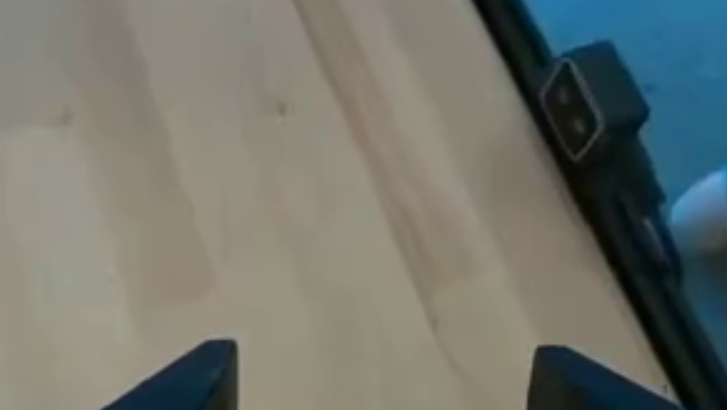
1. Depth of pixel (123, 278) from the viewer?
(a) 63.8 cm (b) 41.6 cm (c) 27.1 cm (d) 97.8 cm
(b) 41.6 cm
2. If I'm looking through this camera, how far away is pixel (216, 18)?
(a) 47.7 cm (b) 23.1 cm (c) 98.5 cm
(a) 47.7 cm
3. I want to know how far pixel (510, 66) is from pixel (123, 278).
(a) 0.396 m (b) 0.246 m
(b) 0.246 m
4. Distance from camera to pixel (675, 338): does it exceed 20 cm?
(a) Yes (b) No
(a) Yes
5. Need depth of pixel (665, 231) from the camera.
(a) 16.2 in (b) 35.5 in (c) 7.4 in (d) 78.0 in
(a) 16.2 in
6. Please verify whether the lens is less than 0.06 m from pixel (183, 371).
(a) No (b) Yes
(a) No
